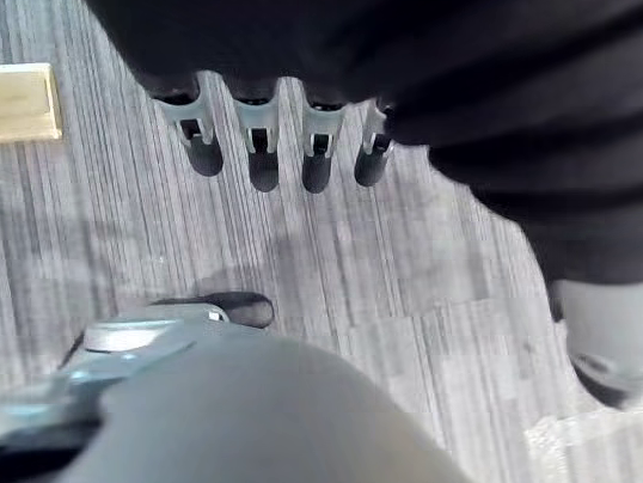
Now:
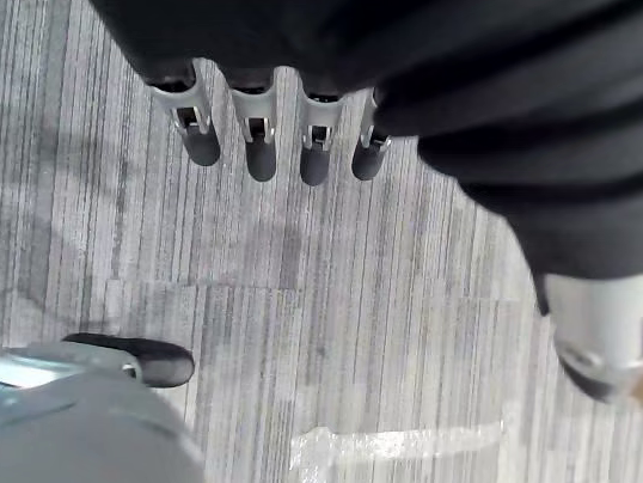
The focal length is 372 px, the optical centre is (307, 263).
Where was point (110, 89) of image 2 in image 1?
hidden
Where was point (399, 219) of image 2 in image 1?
hidden
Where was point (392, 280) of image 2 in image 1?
hidden
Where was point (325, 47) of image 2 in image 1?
on the gripper
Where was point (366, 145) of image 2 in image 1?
on the gripper
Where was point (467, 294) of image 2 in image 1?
hidden
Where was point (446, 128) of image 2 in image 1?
on the gripper
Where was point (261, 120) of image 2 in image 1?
on the gripper
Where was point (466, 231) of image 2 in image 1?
hidden
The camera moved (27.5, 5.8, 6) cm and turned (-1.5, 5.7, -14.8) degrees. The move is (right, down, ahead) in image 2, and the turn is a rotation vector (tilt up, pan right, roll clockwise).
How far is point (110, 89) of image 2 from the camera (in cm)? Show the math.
Match in image 1: hidden, so can't triangulate
Estimated depth: about 52.6 cm
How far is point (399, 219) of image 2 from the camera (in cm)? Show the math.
Match in image 1: hidden, so can't triangulate
Estimated depth: about 67.6 cm
